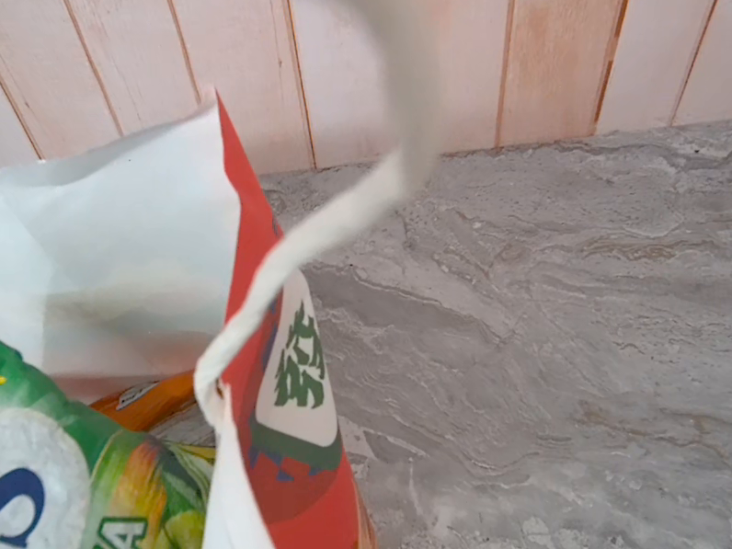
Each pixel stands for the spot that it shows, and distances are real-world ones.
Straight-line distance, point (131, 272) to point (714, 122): 45.7 centimetres.
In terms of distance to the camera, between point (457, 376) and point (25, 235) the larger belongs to point (457, 376).
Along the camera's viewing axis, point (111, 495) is 11.2 centimetres out.
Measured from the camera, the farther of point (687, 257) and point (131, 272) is point (687, 257).
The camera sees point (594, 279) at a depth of 41.7 centimetres.
